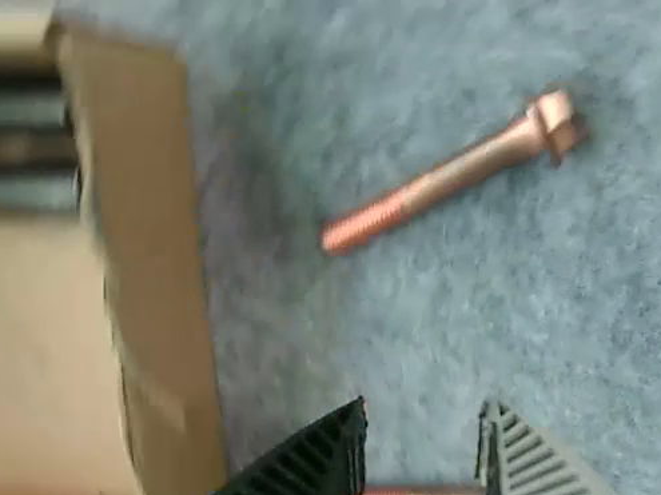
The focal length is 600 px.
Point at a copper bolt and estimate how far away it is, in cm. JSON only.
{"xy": [550, 126], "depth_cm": 14.5}
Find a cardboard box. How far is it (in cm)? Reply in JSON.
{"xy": [99, 434], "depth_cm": 21.5}
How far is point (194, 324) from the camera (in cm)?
18.5
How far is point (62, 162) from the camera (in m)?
0.175
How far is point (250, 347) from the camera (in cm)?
19.5
